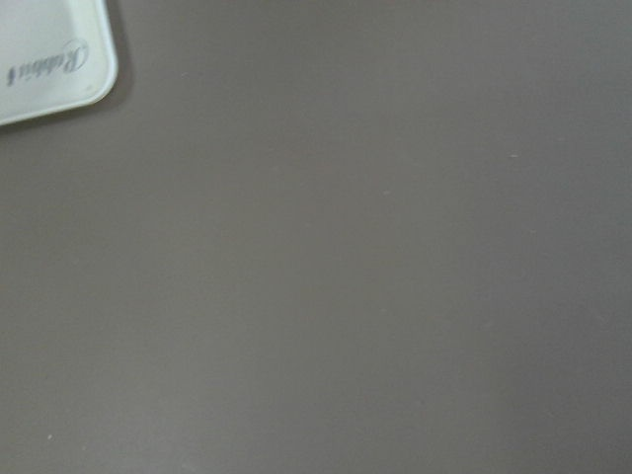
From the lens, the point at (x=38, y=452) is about 18 in away.
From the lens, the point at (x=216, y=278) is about 16 in away.
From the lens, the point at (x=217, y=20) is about 15 in away.
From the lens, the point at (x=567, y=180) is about 14 in away.
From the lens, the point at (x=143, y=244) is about 16 in away.
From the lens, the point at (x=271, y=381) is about 16 in away.
